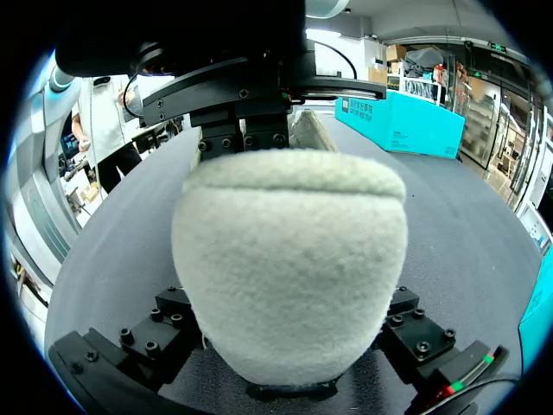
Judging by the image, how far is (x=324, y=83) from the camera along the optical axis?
2.47 inches

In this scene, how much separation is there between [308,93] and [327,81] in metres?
0.012

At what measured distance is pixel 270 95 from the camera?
0.061m

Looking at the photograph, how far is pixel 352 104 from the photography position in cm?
45.1

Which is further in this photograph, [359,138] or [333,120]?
[333,120]

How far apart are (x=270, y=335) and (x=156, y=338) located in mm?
42

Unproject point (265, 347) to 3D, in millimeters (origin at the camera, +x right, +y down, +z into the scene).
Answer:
(-7, 44, 47)

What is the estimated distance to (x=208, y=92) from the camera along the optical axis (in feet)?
0.199

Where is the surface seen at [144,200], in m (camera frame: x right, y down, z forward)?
(-0.243, -0.022, 0.236)

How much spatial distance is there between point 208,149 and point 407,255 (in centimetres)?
18.2

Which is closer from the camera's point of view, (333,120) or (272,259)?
(272,259)

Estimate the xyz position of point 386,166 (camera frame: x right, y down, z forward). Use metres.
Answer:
(0.178, -0.084, 0.288)

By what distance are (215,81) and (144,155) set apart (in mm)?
4571

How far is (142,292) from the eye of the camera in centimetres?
11.6

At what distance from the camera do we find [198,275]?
0.143ft

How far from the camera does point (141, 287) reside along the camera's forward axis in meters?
0.120

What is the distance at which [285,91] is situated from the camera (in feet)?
0.225

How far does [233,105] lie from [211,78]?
18mm

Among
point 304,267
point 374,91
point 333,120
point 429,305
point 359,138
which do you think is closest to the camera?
point 304,267

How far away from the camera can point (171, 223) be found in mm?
190

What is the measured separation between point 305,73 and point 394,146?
0.375m

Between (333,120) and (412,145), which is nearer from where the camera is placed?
(412,145)

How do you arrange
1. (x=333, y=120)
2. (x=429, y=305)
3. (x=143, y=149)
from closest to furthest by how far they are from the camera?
(x=429, y=305), (x=333, y=120), (x=143, y=149)
